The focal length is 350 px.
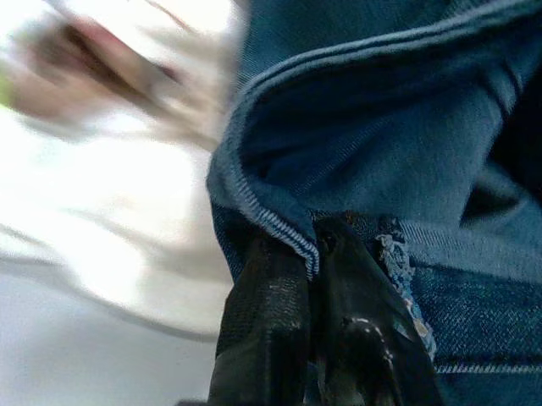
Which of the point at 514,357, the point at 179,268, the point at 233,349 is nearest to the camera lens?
the point at 233,349

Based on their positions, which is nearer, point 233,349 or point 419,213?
point 233,349

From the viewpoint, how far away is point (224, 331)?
6.1 cm

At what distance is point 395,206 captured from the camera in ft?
0.339

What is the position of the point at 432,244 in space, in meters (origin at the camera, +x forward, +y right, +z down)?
(0.100, 0.046, 0.012)

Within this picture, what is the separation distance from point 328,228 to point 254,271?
0.019 meters

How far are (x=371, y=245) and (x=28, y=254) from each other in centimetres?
22.5

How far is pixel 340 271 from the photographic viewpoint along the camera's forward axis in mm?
64

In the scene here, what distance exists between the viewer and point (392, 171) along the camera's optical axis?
0.348 ft

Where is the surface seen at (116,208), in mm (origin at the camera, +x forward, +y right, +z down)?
(194, -90, 2)

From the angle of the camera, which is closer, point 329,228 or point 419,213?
point 329,228

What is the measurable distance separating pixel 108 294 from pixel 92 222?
0.141 feet

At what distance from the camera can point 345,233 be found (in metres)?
0.073

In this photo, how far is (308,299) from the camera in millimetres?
63

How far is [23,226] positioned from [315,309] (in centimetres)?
20.7

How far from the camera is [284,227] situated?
68mm

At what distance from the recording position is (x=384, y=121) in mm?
104

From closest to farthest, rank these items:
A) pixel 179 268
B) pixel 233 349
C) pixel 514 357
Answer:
pixel 233 349
pixel 514 357
pixel 179 268

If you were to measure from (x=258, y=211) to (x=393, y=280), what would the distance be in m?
0.043

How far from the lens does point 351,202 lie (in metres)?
0.104

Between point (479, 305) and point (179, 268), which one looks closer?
point (479, 305)

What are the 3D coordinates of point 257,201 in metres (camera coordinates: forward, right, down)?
(0.069, -0.004, -0.001)

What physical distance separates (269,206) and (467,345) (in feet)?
0.216
